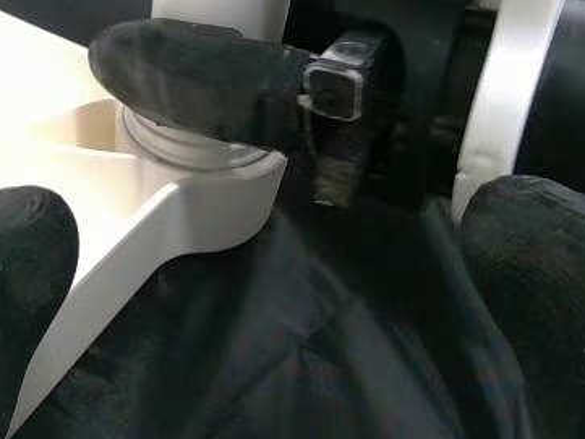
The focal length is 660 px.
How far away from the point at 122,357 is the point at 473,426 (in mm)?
104

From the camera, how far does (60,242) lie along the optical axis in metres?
0.091

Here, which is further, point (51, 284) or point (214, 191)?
point (214, 191)

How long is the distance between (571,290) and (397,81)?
64 mm

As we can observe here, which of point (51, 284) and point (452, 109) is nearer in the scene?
point (51, 284)

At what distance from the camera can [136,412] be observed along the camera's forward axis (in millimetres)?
179

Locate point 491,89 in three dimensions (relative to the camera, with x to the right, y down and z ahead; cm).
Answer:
(3.4, -2.3, 11.8)

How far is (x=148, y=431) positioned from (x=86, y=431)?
0.053ft

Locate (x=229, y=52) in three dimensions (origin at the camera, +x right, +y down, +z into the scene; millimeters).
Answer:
(-13, -35, 135)

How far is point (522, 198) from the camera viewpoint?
0.091 meters

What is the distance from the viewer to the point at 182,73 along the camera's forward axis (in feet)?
0.452

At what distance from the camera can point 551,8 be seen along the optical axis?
111 millimetres

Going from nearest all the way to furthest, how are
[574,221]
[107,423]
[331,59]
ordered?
[574,221] → [331,59] → [107,423]

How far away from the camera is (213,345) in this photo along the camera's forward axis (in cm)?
19.8

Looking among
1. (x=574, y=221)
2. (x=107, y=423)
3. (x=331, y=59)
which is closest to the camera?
(x=574, y=221)

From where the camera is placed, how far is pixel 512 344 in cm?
9.4

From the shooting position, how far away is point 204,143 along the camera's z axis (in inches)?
6.79

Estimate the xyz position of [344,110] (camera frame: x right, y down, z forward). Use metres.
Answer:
(0.009, -0.020, 0.122)

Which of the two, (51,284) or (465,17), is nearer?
(51,284)

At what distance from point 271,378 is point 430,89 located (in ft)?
0.343

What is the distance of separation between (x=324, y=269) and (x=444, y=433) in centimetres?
6.2

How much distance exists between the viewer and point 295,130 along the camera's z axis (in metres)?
0.131
